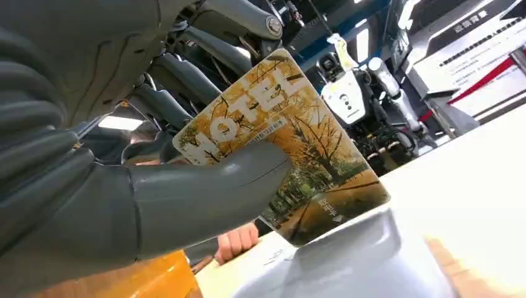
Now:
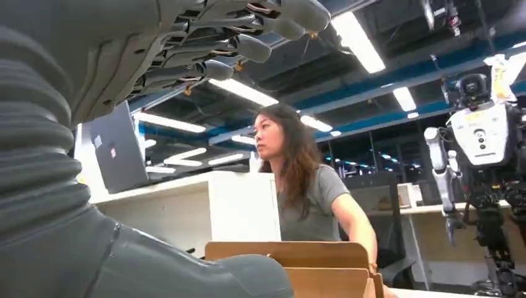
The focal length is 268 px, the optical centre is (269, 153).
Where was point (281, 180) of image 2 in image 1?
hidden
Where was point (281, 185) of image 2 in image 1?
hidden
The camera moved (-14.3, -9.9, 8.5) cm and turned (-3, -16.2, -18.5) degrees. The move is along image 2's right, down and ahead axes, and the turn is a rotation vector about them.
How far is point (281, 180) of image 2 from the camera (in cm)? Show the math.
Same point in image 1: hidden, so can't triangulate
Estimated depth ≈ 93.4 cm
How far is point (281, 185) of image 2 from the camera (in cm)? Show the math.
Same point in image 1: hidden, so can't triangulate
Estimated depth ≈ 93.1 cm
